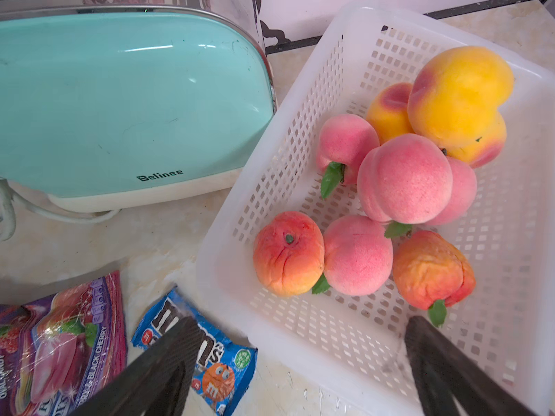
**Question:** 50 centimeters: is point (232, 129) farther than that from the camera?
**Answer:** No

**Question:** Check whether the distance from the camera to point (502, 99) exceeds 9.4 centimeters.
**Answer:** Yes

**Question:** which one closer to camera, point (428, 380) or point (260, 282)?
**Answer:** point (428, 380)

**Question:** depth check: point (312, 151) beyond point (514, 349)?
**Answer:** Yes

